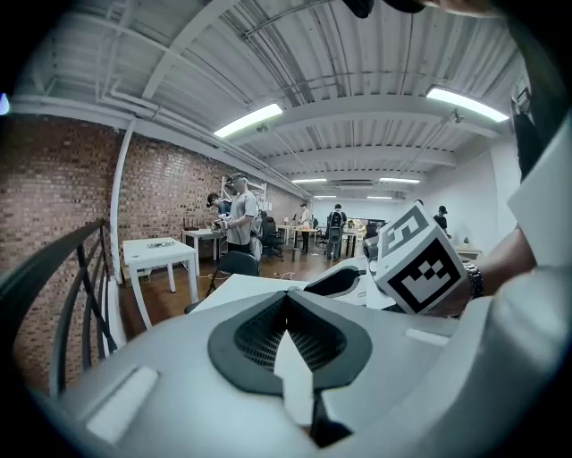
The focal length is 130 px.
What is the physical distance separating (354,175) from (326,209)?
1.694 m

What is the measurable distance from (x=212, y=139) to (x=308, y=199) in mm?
3976

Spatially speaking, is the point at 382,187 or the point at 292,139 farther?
the point at 382,187

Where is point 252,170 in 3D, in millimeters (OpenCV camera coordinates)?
(-1033, -1714, 3871)

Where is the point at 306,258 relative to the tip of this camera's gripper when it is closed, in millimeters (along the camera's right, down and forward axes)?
(533, 839, 3538)

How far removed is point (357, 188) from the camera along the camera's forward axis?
4633 mm

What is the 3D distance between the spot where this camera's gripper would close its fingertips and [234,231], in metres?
1.615

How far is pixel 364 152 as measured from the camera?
111.51 inches

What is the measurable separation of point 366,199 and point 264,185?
4045mm

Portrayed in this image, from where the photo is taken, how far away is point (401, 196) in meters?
4.358

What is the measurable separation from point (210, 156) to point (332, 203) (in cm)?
446.5

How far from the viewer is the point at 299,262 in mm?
3346

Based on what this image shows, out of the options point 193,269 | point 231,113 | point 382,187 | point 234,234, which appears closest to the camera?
point 193,269

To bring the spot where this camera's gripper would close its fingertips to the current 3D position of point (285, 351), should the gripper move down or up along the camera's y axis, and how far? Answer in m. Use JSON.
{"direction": "down", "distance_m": 0.283}

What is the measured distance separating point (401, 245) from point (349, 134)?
3.377 m

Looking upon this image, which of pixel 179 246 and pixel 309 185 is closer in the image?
pixel 179 246

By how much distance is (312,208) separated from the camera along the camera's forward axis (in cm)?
562.0

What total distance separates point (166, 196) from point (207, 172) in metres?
1.049

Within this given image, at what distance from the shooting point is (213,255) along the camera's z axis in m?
2.874

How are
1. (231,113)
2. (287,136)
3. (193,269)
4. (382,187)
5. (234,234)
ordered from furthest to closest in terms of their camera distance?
(382,187)
(287,136)
(231,113)
(234,234)
(193,269)

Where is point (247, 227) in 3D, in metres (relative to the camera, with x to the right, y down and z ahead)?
(-0.482, 0.012, 1.618)

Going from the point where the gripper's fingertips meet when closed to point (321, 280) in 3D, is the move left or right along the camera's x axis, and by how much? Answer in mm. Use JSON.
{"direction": "right", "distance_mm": 46}

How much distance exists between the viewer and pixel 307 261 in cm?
343.4

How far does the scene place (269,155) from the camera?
12.529 feet

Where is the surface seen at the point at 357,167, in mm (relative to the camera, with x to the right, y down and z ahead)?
(2540, -2101, 4263)

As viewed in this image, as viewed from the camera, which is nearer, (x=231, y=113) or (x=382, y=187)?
(x=231, y=113)

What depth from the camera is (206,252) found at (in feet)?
8.975
